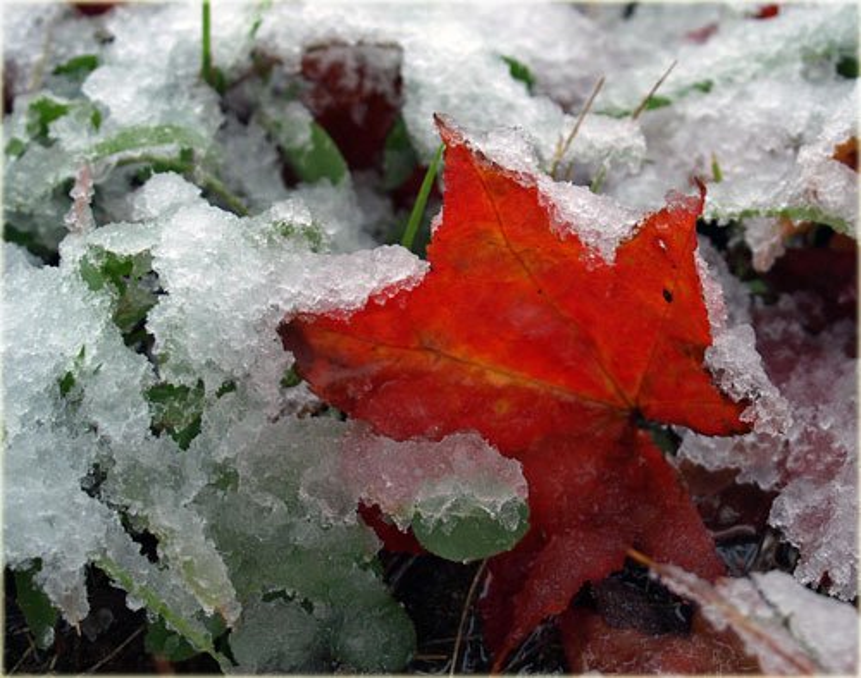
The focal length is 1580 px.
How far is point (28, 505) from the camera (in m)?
0.237
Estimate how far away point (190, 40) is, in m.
0.315
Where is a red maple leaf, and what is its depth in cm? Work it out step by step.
Location: (539, 377)
Edge pixels: (441, 124), (699, 573)
Span in the image = √((699 − 441)² + (573 − 124)²) = 518 px
True span ≈ 8.2 cm
Depth = focal length × true span ÷ span in the image = 1580 × 8.2 ÷ 518 = 25.0 cm
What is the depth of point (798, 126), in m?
0.297
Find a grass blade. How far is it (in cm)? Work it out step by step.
Location: (421, 202)
Edge pixels: (405, 246), (441, 145)
Span in the image = √((441 − 405)² + (246 − 145)²) = 107 px
True span ≈ 1.9 cm
Depth = focal length × true span ÷ span in the image = 1580 × 1.9 ÷ 107 = 28.1 cm
